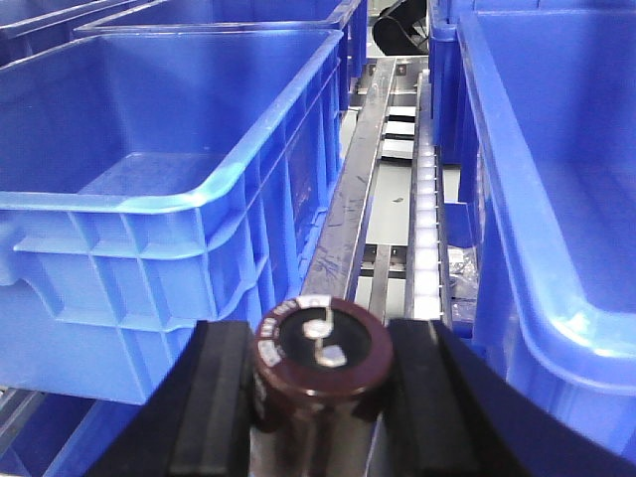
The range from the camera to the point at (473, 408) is 8.0 cm.
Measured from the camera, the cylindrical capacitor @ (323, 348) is 9.6 cm away.
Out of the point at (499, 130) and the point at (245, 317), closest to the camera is the point at (499, 130).
